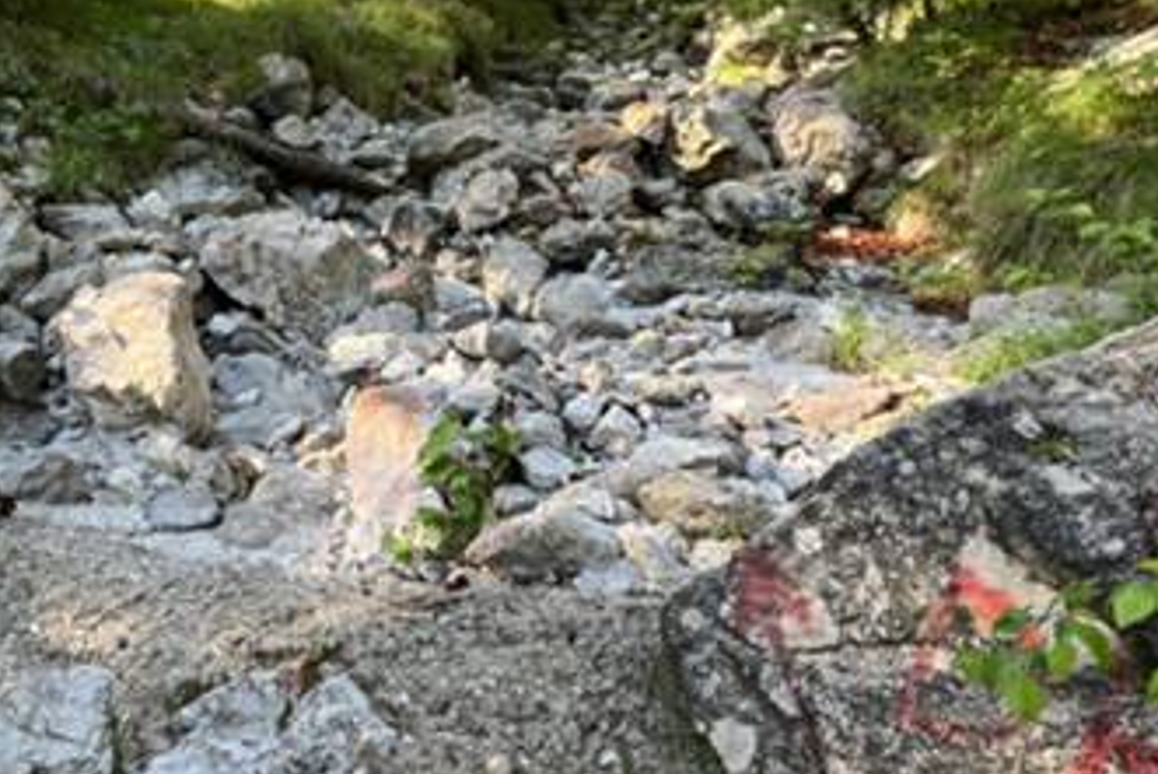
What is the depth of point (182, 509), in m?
3.21
